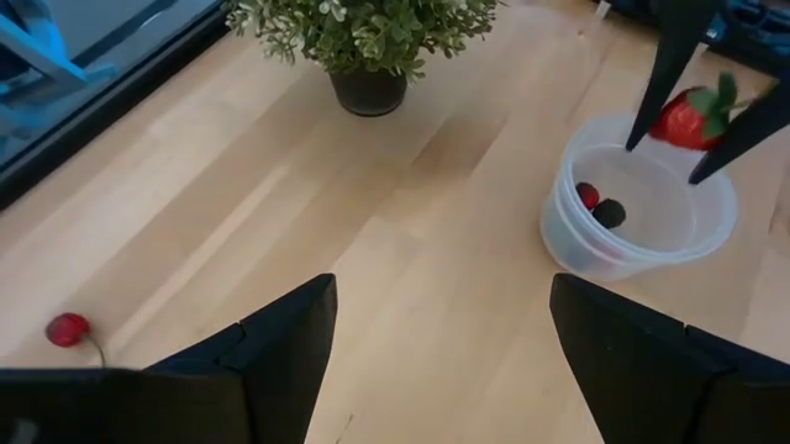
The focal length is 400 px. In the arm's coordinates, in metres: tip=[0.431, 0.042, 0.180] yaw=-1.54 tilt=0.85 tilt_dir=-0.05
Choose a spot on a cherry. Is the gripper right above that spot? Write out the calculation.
Cherry: pixel (68, 329)
Going straight down, the gripper lands at: (390, 383)
Offset right in the image ≈ -0.209 m
Offset up in the image ≈ 0.028 m
Image right, in the arm's axes = (cos(yaw), sin(yaw)) = (cos(-1.54), sin(-1.54)) = (0.031, -1.000)
Image up, in the arm's axes = (-sin(yaw), cos(yaw)) = (1.000, 0.031)
Move = offset right × image right + offset up × image up = -0.209 × (0.031, -1.000) + 0.028 × (1.000, 0.031) = (0.022, 0.210) m
Goal = tip + move = (0.431, 0.042) + (0.022, 0.210) = (0.453, 0.252) m
Length of the move = √(0.022² + 0.210²) = 0.211 m
Lined up (within 0.02 m)? 0.211 ≥ 0.02, so no
